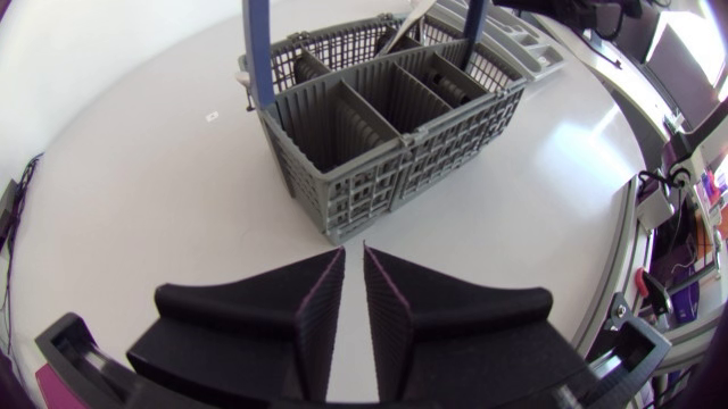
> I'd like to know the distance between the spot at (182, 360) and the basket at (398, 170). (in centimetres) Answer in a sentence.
It's about 16.0 centimetres.
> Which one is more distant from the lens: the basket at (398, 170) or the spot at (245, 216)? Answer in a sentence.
The spot at (245, 216) is further.
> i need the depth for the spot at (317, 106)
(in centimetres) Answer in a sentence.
It's about 18.9 centimetres away.
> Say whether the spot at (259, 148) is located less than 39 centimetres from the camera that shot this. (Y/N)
Y
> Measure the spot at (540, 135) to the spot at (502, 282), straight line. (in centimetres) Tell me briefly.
~24.7 centimetres
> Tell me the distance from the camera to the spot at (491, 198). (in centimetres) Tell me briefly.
About 25.6 centimetres from the camera.
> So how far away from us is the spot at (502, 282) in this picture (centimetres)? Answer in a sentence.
I'd say 20.8 centimetres.
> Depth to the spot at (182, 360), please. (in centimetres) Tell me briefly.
2.9 centimetres or so.
